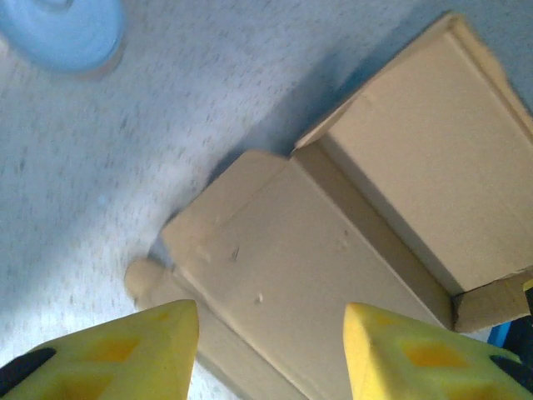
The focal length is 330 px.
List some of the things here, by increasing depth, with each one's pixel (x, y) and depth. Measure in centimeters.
- blue plastic lid: [66, 36], 20.7 cm
- open cardboard box: [413, 197], 35.7 cm

